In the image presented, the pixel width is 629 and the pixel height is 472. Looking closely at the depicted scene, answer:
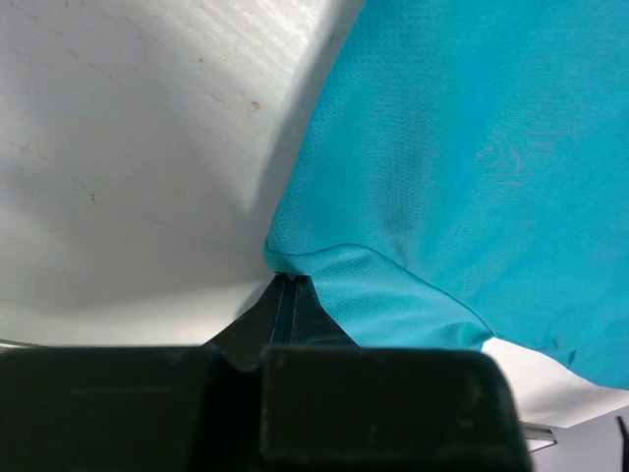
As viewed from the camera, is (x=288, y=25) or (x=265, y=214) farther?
(x=265, y=214)

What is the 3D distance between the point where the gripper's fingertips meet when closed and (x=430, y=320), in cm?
8.8

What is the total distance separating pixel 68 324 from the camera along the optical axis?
0.15 m

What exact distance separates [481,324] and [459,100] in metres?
0.15

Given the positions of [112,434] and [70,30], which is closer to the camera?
[112,434]

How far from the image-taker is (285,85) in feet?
0.32

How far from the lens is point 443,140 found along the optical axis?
0.12 m

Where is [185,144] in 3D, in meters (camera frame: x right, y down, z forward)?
(-0.033, -0.026, 0.104)

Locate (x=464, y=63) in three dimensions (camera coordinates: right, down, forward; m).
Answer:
(0.040, -0.045, 0.098)

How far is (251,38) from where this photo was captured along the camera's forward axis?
8.8 cm

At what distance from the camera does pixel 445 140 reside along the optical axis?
0.377 feet

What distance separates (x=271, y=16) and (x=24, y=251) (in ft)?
0.34

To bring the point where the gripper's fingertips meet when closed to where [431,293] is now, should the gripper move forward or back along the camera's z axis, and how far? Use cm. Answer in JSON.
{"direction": "forward", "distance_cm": 2.9}

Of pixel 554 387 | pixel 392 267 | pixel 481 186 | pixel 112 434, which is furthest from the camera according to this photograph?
pixel 554 387

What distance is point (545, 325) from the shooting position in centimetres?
24.2

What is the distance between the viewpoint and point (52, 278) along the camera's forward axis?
0.13 m

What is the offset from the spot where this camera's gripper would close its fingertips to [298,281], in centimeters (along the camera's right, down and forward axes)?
(0.2, -0.2, -1.7)

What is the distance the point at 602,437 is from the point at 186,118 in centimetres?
88.7

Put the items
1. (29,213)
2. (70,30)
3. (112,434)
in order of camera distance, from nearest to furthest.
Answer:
(112,434) → (70,30) → (29,213)

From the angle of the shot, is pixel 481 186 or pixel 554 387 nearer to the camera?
pixel 481 186

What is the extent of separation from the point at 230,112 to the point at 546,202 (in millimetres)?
123

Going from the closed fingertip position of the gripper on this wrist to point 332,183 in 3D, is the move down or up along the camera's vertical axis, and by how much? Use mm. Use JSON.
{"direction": "up", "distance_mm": 34}

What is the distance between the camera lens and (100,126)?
9.5 centimetres

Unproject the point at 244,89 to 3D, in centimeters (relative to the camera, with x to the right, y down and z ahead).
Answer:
(-1.6, -3.8, 9.6)

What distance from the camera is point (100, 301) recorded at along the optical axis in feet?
0.48

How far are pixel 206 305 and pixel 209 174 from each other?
69 millimetres

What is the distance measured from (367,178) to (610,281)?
181 millimetres
